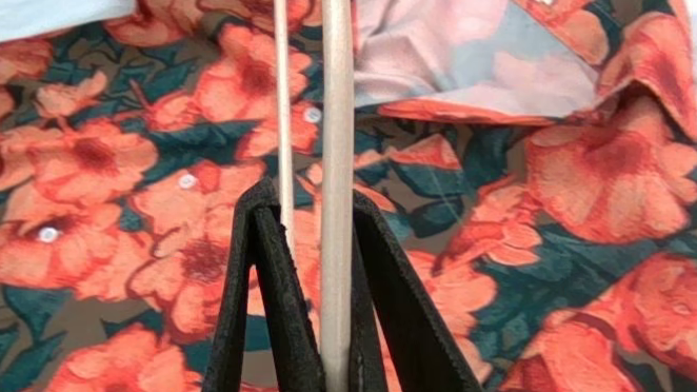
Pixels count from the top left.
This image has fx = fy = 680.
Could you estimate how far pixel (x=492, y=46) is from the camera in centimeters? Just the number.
51.1
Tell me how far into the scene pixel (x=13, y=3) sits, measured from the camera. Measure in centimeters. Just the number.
70.1
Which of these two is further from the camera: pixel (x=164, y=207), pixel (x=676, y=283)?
pixel (x=164, y=207)
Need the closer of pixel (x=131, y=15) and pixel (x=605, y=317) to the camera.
pixel (x=605, y=317)
